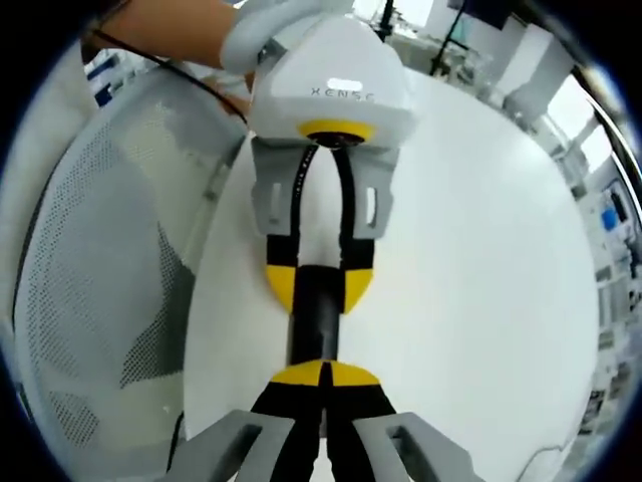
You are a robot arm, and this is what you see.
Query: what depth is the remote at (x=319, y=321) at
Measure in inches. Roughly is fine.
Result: 7 inches
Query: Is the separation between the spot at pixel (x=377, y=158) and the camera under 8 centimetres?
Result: No
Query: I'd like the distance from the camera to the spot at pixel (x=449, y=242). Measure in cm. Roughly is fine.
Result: 22 centimetres
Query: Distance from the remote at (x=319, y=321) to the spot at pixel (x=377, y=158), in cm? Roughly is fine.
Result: 13 centimetres
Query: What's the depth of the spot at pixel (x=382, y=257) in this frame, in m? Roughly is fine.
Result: 0.21 metres
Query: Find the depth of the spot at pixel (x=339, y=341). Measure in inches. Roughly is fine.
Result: 7 inches
